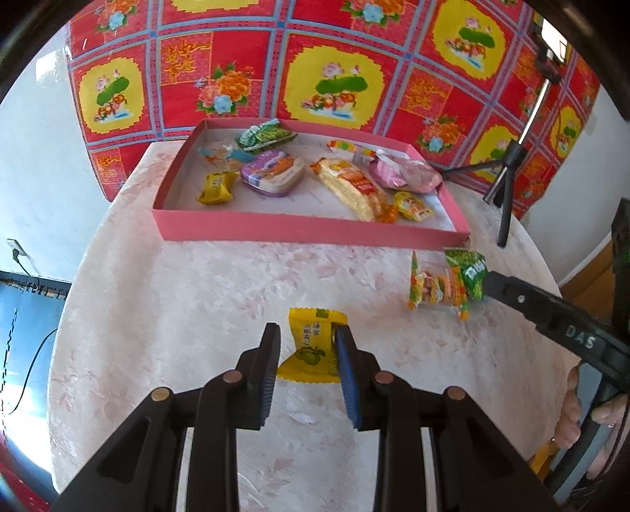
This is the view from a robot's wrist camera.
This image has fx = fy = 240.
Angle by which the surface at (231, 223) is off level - 88 deg
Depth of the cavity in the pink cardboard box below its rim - 3.1 cm
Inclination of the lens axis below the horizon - 51 deg
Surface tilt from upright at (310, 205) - 89 deg
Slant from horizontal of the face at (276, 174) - 4 deg
